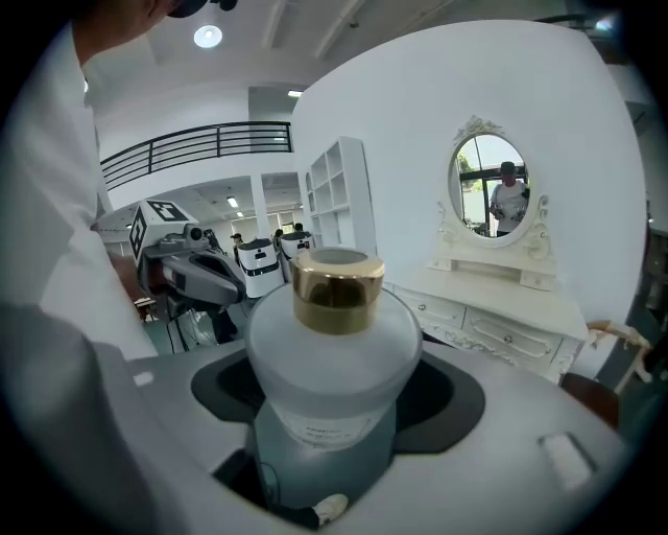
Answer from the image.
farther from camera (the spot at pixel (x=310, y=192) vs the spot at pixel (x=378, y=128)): the spot at pixel (x=310, y=192)
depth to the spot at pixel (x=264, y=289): 95 inches
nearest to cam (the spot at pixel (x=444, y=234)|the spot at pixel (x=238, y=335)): the spot at pixel (x=444, y=234)
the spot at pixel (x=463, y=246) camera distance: 32 inches
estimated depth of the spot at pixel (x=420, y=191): 41 inches
